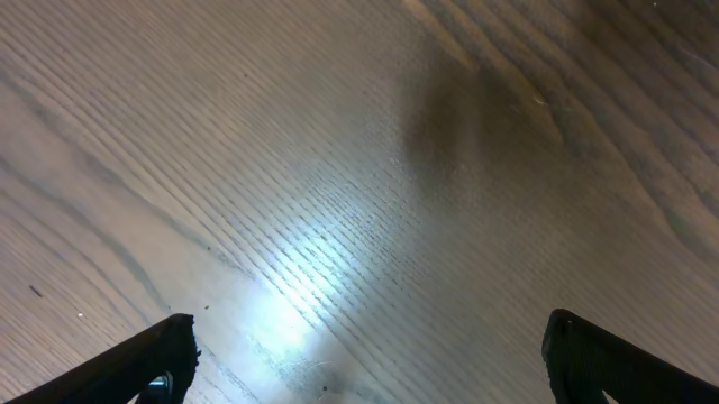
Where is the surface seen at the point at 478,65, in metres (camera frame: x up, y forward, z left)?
(0.074, 0.195, -0.062)

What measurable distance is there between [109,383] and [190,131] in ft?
0.629

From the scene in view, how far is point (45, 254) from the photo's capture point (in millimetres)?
263

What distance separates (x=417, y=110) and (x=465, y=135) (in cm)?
3.0

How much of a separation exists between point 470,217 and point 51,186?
28.4cm

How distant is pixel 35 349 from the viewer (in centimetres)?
27.9

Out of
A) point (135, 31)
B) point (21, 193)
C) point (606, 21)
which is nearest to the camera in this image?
point (606, 21)

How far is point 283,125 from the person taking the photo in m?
0.218

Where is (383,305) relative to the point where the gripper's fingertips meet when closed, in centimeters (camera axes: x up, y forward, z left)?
(-3.0, 12.9, -1.4)

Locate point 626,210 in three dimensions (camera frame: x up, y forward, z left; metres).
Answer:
(-0.004, 0.194, -0.142)

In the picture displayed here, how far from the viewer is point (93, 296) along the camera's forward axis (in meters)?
0.262

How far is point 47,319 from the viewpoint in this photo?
27.2 cm

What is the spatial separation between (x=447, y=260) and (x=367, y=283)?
0.050 metres

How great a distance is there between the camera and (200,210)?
0.236 m

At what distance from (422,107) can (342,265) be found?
0.105 m

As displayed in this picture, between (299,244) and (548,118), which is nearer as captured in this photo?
(548,118)

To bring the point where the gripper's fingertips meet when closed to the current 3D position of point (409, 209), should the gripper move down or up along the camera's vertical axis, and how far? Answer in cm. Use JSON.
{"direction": "up", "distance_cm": 3.0}

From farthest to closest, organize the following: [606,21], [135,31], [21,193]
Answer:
[21,193], [135,31], [606,21]

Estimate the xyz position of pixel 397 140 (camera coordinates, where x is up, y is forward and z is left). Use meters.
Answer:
(0.035, 0.209, -0.020)

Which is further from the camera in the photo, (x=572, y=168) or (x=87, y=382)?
(x=572, y=168)

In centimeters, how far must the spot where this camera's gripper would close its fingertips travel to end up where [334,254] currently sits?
13.1

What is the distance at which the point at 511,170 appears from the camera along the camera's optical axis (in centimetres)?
20.0

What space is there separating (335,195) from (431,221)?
0.059 metres

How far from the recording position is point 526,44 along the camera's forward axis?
0.189 meters

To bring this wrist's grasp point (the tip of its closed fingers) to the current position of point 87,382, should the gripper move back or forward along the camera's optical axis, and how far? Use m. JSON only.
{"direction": "back", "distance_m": 0.034}

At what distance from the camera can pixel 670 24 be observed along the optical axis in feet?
0.581

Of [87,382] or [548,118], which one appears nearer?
[87,382]
